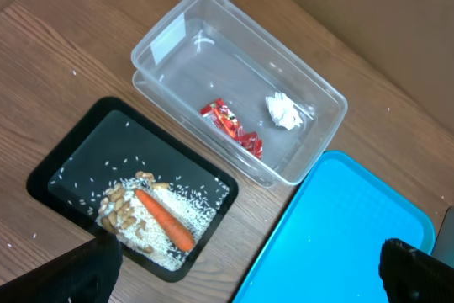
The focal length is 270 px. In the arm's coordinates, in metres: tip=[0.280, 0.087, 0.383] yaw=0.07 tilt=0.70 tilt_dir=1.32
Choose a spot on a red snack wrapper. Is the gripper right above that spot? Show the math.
Red snack wrapper: at (215, 112)
Spot straight below the gripper: (190, 216)
Error right in the image: about 0.031 m
Error up in the image: about 0.177 m
Image right, in the arm's axes = (cos(yaw), sin(yaw)) = (cos(0.07), sin(0.07)) = (0.998, 0.070)
Image up, in the arm's axes = (-sin(yaw), cos(yaw)) = (-0.070, 0.998)
Move = error right * image right + error up * image up = 0.031 * (0.998, 0.070) + 0.177 * (-0.070, 0.998) = (0.019, 0.179) m
New position = tip + move = (0.280, 0.087) + (0.019, 0.179) = (0.299, 0.266) m
Distance to move = sqrt(0.019^2 + 0.179^2) = 0.180 m
Lined up (within 0.02 m)? 0.180 >= 0.02, so no
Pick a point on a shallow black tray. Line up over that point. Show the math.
Shallow black tray: at (113, 135)
Spot straight below the gripper: (190, 216)
Error right in the image: about -0.134 m
Error up in the image: about 0.130 m
Image right, in the arm's axes = (cos(yaw), sin(yaw)) = (cos(0.07), sin(0.07)) = (0.998, 0.070)
Image up, in the arm's axes = (-sin(yaw), cos(yaw)) = (-0.070, 0.998)
Move = error right * image right + error up * image up = -0.134 * (0.998, 0.070) + 0.130 * (-0.070, 0.998) = (-0.143, 0.120) m
New position = tip + move = (0.280, 0.087) + (-0.143, 0.120) = (0.137, 0.207) m
Distance to move = sqrt((-0.143)^2 + 0.120^2) = 0.187 m
Lined up to begin with (within 0.02 m)? 0.187 >= 0.02, so no
